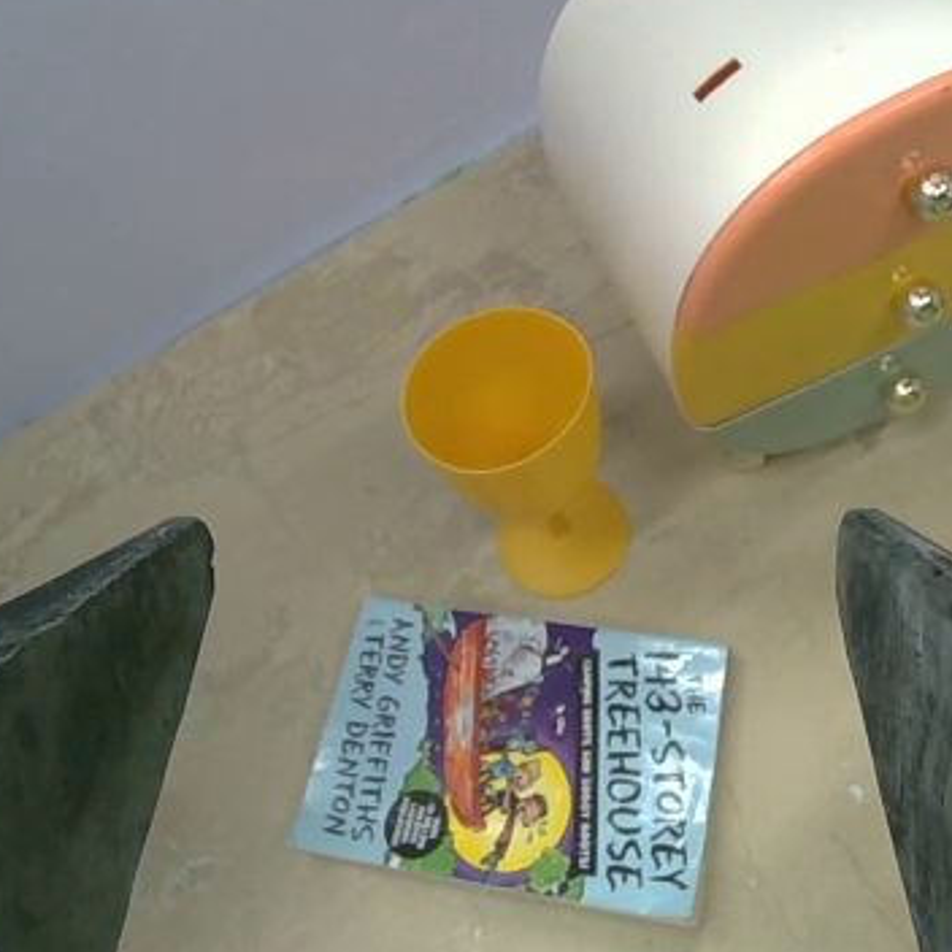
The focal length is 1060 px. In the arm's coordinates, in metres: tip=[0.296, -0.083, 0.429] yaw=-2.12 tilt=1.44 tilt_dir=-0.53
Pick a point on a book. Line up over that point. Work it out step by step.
Book: at (520, 755)
Where the gripper would land: (712, 920)
Offset right in the image ≈ -0.087 m
Offset up in the image ≈ 0.072 m
Image right, in the arm's axes = (cos(yaw), sin(yaw)) = (cos(-2.12), sin(-2.12)) = (-0.522, -0.853)
Image up, in the arm's axes = (-sin(yaw), cos(yaw)) = (0.853, -0.522)
Move = offset right × image right + offset up × image up = -0.087 × (-0.522, -0.853) + 0.072 × (0.853, -0.522) = (0.107, 0.037) m
Target = tip + move = (0.296, -0.083) + (0.107, 0.037) = (0.403, -0.046) m
Length of the move = √(0.107² + 0.037²) = 0.113 m
Already lined up (within 0.02 m)? 0.113 ≥ 0.02, so no
